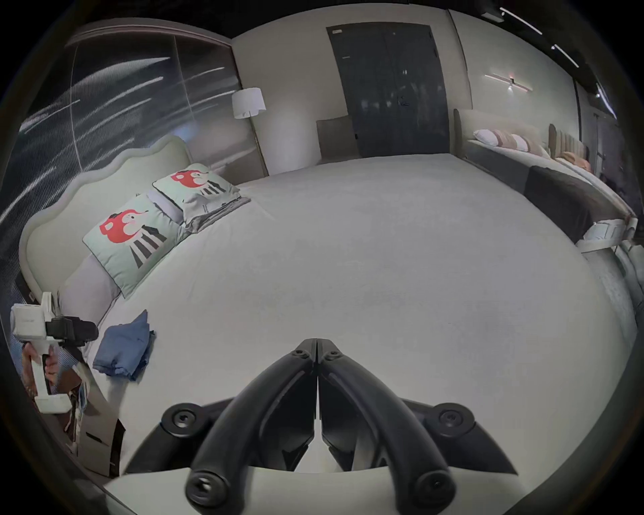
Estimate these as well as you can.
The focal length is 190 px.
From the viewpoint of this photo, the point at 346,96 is 1.90 m away.
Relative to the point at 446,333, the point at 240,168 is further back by 1.81 m.
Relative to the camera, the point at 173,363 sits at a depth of 0.24 m.
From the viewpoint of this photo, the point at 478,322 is 0.20 m away.
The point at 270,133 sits 2.29 m from the camera.
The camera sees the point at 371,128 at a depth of 2.15 m.
